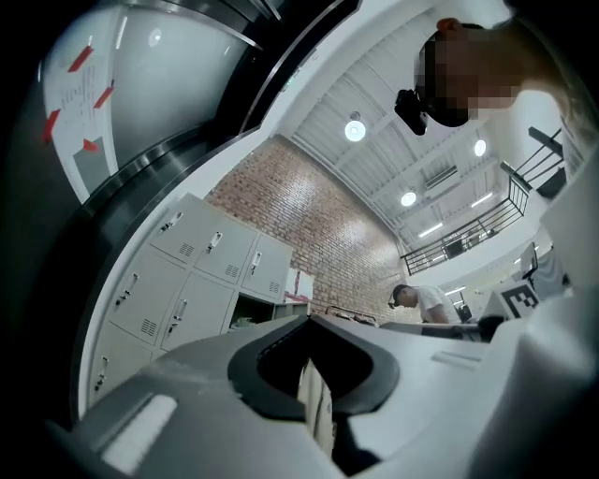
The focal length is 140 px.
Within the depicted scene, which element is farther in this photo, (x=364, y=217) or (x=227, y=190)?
(x=364, y=217)

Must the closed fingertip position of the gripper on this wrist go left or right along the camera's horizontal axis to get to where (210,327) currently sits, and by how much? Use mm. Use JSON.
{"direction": "left", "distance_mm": 468}

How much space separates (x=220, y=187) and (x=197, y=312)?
1380mm

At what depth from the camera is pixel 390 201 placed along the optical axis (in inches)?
174.36

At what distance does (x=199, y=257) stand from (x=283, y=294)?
0.57m

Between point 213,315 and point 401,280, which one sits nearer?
point 213,315

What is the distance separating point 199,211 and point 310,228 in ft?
4.83

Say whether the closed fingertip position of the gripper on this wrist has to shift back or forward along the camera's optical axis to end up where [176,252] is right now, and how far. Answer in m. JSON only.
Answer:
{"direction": "forward", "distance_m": 0.518}

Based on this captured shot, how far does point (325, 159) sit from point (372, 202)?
2.23 metres

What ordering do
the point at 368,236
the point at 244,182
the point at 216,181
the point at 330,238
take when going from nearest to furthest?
the point at 216,181, the point at 244,182, the point at 330,238, the point at 368,236

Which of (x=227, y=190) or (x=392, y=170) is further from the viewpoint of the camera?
(x=392, y=170)

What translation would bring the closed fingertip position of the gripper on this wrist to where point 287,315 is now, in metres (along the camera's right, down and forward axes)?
(-0.086, 0.374, 0.640)

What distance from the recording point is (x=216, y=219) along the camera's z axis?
860 mm

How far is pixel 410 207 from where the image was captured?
4451mm

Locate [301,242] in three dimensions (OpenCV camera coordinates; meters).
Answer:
(0.006, 0.023, 1.815)

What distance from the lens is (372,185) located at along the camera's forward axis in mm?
4200

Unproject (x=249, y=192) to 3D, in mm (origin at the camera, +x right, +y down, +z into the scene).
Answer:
(-656, -618, 1674)

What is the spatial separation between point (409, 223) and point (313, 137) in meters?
4.83

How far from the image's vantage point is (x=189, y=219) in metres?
0.74

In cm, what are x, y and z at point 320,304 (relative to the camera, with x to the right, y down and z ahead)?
(22.1, 73.4, 154.2)

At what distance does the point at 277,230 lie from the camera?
1.67 meters

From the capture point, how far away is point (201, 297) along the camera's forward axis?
2.034 feet

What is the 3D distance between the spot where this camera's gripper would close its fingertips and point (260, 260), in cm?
87.3

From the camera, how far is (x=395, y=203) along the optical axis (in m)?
4.44

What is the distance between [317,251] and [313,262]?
21.3 centimetres

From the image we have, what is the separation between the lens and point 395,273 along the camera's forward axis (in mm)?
3378

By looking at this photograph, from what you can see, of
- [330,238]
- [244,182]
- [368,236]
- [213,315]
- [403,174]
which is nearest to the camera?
[213,315]
